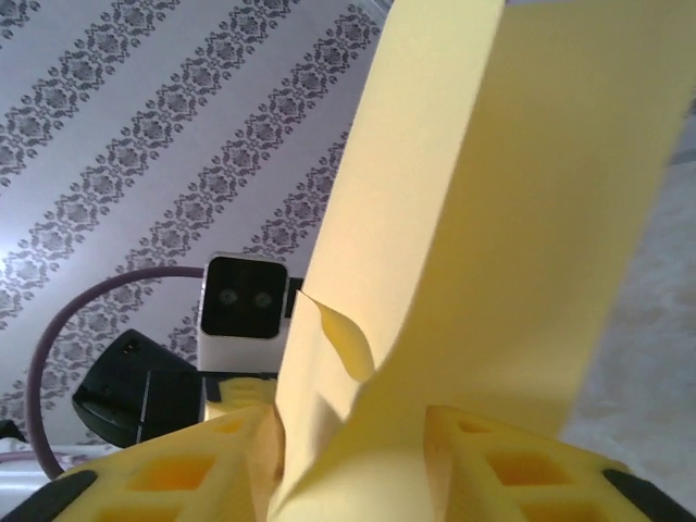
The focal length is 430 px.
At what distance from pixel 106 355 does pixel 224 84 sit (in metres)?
0.57

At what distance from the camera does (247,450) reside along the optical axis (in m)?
0.07

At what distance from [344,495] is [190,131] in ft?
2.32

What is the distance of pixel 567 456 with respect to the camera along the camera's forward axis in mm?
68

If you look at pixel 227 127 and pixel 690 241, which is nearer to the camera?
pixel 690 241

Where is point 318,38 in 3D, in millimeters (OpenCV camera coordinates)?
(-52, -392, 734)

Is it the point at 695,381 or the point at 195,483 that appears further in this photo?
the point at 695,381

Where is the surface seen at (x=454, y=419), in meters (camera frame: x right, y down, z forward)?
(0.020, 0.029, 0.082)

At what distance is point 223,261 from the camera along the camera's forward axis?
218 mm

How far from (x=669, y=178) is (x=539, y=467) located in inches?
24.95

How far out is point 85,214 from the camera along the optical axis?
2.193 ft

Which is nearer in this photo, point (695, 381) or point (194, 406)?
point (194, 406)

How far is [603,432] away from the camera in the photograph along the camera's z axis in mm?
383

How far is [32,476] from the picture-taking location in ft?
1.10

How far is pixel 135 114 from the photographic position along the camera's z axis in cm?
67.8

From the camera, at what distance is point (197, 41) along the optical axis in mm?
692

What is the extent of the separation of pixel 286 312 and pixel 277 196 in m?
0.53

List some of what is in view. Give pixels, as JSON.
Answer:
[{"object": "small curled nick", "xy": [339, 335]}]
